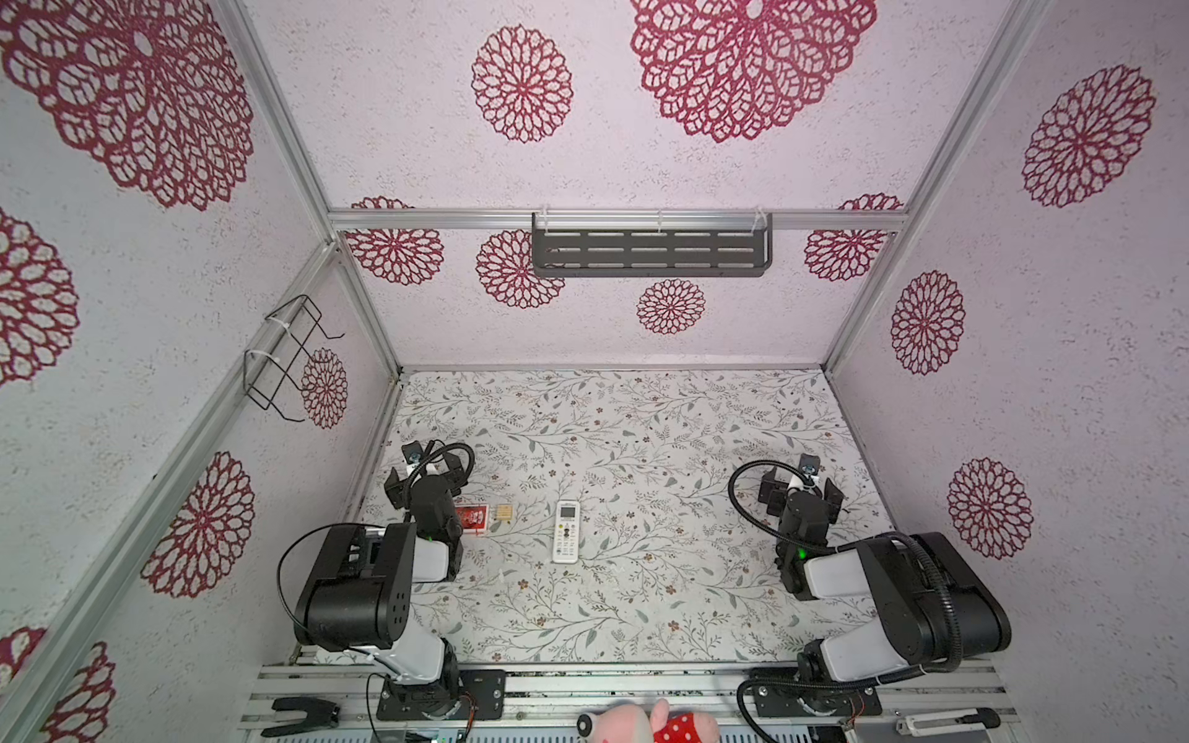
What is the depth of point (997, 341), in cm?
78.3
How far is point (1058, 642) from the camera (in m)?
0.674
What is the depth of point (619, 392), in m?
1.190
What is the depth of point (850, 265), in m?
1.061
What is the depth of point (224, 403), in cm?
67.2
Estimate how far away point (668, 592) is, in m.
0.859
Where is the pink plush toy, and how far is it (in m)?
(620, 722), 0.674 m
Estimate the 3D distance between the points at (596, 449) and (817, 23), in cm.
85.2
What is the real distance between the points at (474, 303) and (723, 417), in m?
0.670
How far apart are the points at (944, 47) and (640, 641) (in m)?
1.109
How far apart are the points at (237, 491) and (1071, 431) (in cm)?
125.4
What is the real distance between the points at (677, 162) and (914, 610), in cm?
80.9
